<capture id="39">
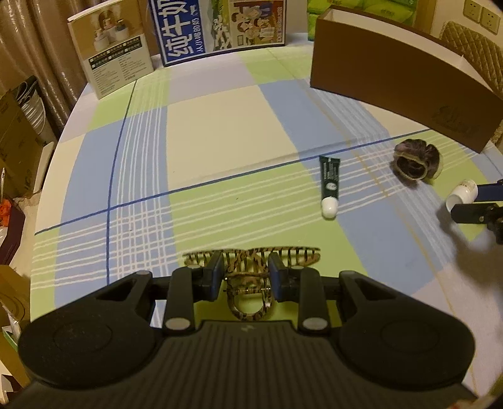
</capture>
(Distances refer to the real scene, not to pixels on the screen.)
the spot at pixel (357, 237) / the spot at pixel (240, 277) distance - 12 centimetres.
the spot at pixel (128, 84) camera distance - 40 centimetres.
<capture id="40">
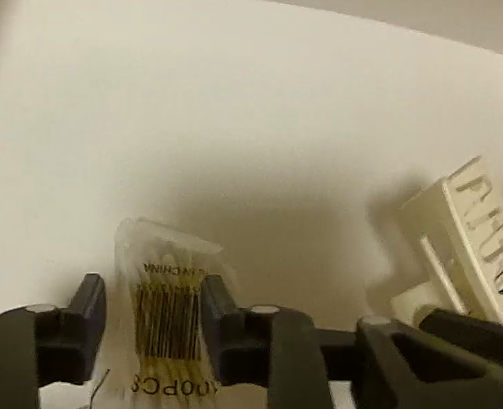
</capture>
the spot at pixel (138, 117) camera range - 23 centimetres.
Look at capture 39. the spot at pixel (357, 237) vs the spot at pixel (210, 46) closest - The spot at pixel (357, 237).
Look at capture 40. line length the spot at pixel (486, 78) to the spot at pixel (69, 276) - 25 centimetres.
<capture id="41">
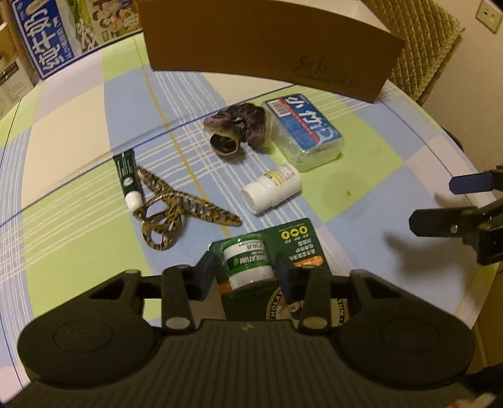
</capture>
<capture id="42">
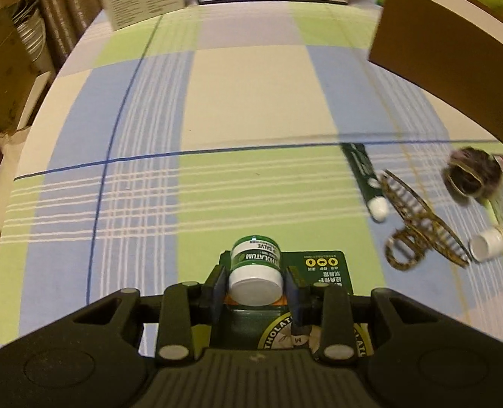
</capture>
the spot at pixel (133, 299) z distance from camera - 9 centimetres.
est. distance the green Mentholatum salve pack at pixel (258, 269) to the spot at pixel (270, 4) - 48 centimetres.
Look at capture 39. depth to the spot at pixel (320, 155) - 26 centimetres.
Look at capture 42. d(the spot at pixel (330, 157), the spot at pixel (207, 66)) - 19 centimetres.
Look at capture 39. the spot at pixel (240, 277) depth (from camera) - 16 centimetres.
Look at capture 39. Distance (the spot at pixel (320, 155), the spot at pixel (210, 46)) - 36 centimetres.
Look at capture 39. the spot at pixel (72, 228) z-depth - 22 centimetres.
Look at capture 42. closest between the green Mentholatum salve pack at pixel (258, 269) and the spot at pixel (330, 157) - The green Mentholatum salve pack at pixel (258, 269).
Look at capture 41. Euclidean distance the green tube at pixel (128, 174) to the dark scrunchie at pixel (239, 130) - 12 centimetres.
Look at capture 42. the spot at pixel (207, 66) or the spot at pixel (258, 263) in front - The spot at pixel (258, 263).
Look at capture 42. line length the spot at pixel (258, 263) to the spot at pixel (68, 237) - 17 centimetres.
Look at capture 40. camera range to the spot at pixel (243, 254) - 22 centimetres.
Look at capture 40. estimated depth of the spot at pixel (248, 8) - 26 centimetres.
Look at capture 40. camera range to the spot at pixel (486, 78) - 28 centimetres.
